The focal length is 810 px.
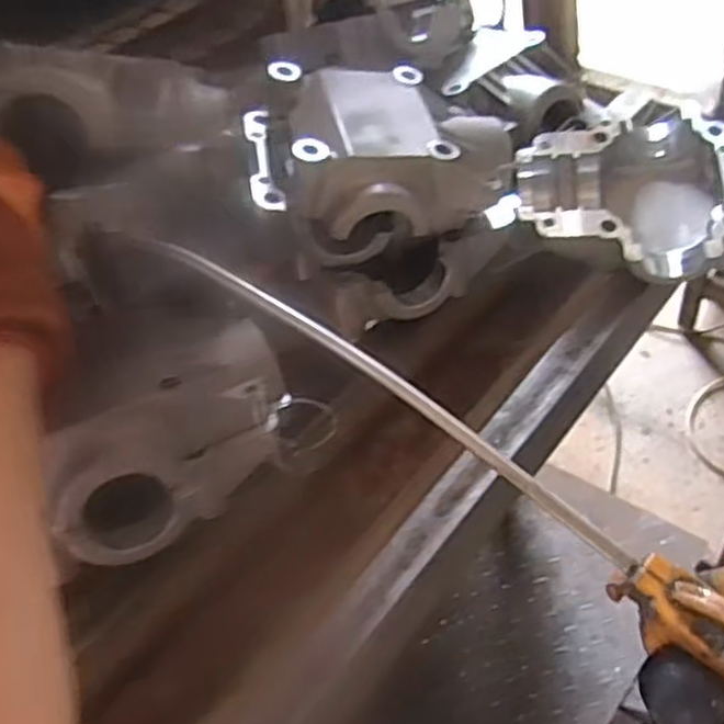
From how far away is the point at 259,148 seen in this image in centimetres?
53.5

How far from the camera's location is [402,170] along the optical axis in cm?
48.7

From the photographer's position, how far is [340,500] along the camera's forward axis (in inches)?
19.58

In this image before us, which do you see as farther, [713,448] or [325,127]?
[713,448]

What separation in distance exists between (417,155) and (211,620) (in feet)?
0.96

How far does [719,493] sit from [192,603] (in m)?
1.41

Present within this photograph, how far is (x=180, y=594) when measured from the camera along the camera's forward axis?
468mm

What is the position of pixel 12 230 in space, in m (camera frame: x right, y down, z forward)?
(-0.137, -0.052, 0.349)

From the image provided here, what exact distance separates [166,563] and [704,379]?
5.302 ft

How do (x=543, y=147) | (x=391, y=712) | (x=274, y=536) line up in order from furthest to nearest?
(x=391, y=712) → (x=543, y=147) → (x=274, y=536)

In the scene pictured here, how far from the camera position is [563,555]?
1.31 metres

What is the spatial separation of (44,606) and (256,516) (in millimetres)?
196

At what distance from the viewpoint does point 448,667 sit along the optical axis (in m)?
1.15

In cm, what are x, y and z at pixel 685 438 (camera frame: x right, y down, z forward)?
(70.8, 16.7, 170.0)

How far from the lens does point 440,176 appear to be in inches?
19.45

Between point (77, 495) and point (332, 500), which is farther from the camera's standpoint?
point (332, 500)

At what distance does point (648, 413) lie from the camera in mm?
1757

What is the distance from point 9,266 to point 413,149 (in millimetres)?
240

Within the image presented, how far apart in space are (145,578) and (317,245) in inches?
8.30

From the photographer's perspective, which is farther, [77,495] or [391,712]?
[391,712]

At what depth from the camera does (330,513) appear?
496mm

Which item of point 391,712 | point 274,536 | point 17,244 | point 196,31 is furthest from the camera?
point 391,712

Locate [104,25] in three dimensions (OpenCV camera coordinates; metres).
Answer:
(-0.269, -0.358, 0.924)
